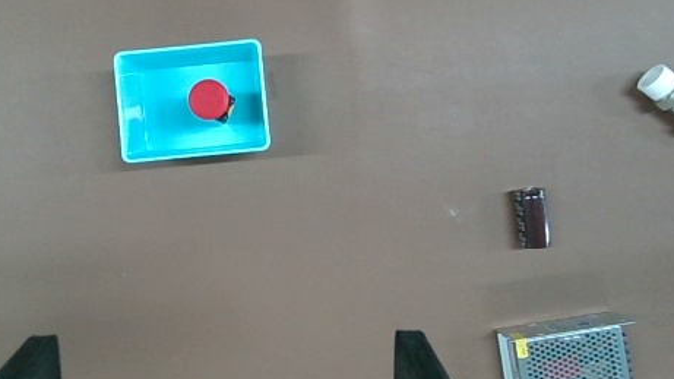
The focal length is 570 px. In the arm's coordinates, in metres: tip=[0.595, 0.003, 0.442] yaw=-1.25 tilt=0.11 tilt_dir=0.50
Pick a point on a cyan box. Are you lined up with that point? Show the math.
Cyan box: pixel (190, 54)
Going straight down, the gripper lands at: (266, 199)
Offset right in the picture ~ -0.073 m
Offset up in the picture ~ 0.151 m
Picture right, in the arm's axes = (cos(yaw), sin(yaw)) = (cos(-1.25), sin(-1.25)) = (0.315, -0.949)
Picture up, in the arm's axes = (-sin(yaw), cos(yaw)) = (0.949, 0.315)
Move = offset right * picture right + offset up * picture up = -0.073 * (0.315, -0.949) + 0.151 * (0.949, 0.315) = (0.120, 0.117) m
New position = tip + move = (0.595, 0.003) + (0.120, 0.117) = (0.715, 0.120) m
Length of the move = sqrt(0.120**2 + 0.117**2) = 0.168 m
Lined up (within 0.02 m)? 0.168 >= 0.02, so no
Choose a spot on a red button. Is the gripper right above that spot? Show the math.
Red button: pixel (211, 98)
Going straight down, the gripper lands at: (266, 199)
Offset right in the picture ~ -0.048 m
Offset up in the picture ~ 0.102 m
Picture right, in the arm's axes = (cos(yaw), sin(yaw)) = (cos(-1.25), sin(-1.25)) = (0.315, -0.949)
Picture up, in the arm's axes = (-sin(yaw), cos(yaw)) = (0.949, 0.315)
Move = offset right * picture right + offset up * picture up = -0.048 * (0.315, -0.949) + 0.102 * (0.949, 0.315) = (0.082, 0.078) m
New position = tip + move = (0.595, 0.003) + (0.082, 0.078) = (0.677, 0.081) m
Length of the move = sqrt(0.082**2 + 0.078**2) = 0.113 m
Lined up (within 0.02 m)? 0.113 >= 0.02, so no
